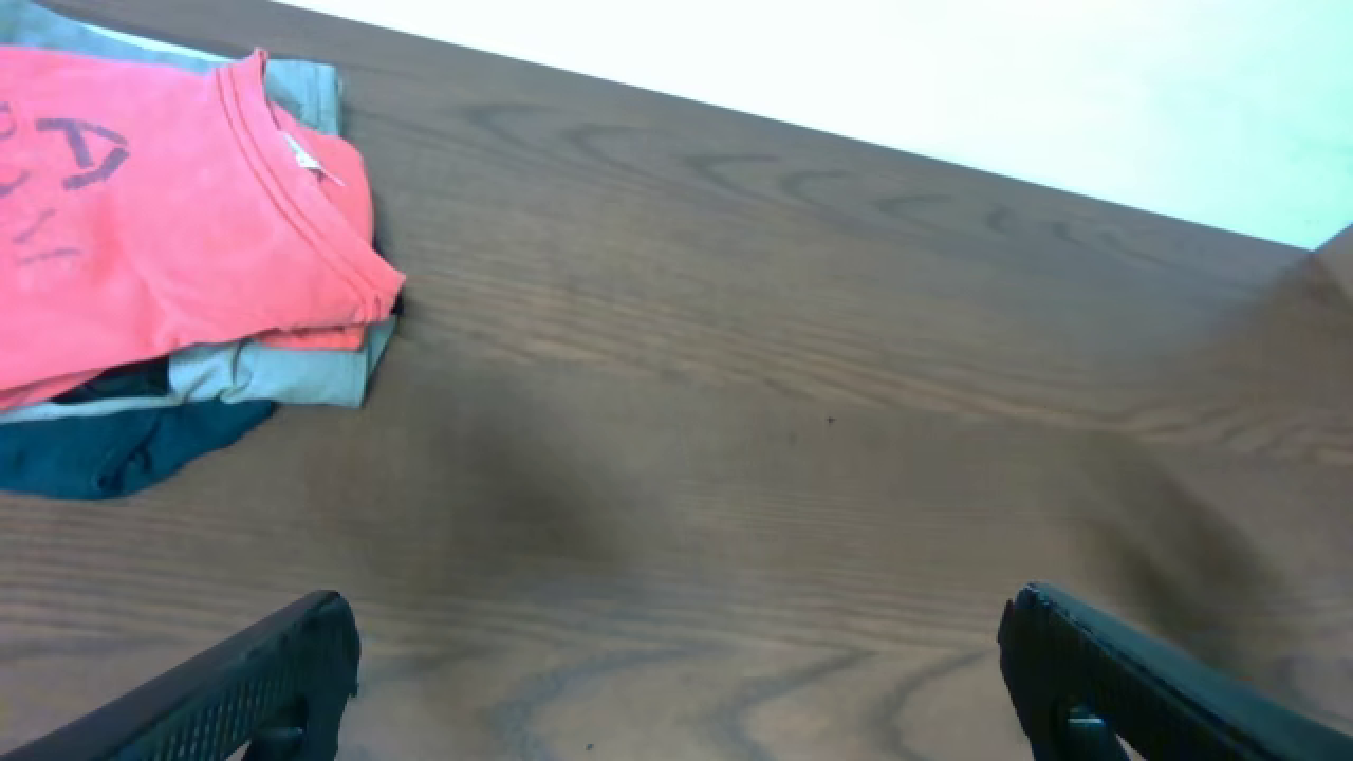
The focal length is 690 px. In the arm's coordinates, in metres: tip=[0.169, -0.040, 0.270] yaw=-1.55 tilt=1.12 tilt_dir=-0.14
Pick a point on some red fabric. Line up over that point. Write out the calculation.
Red fabric: at (184, 242)
Where the gripper would land: below the picture
Error right in the picture ≈ -0.185 m
Error up in the picture ≈ 0.212 m
Picture right, in the arm's axes = (cos(yaw), sin(yaw)) = (cos(-1.55), sin(-1.55)) = (0.021, -1.000)
Picture up, in the arm's axes = (-sin(yaw), cos(yaw)) = (1.000, 0.021)
Move = error right × picture right + error up × picture up = -0.185 × (0.021, -1.000) + 0.212 × (1.000, 0.021) = (0.208, 0.189) m
Goal = tip + move = (0.169, -0.040) + (0.208, 0.189) = (0.377, 0.149) m
Distance to move = √(0.208² + 0.189²) = 0.281 m
Lined up before moving (within 0.02 m)? 0.281 ≥ 0.02, so no
